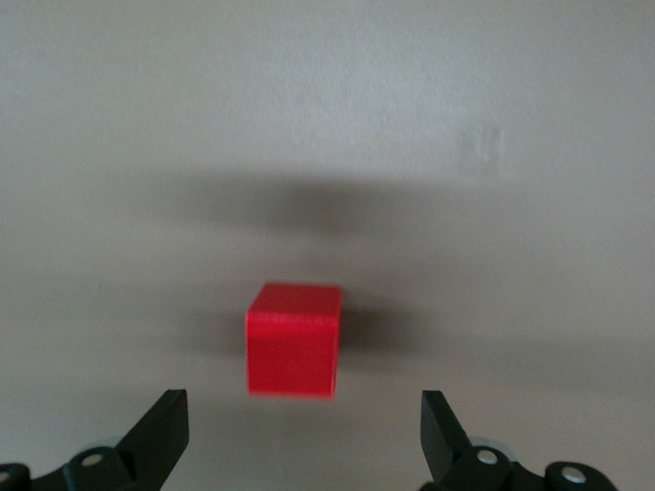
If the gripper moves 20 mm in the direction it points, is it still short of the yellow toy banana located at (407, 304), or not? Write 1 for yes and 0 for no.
Not in view
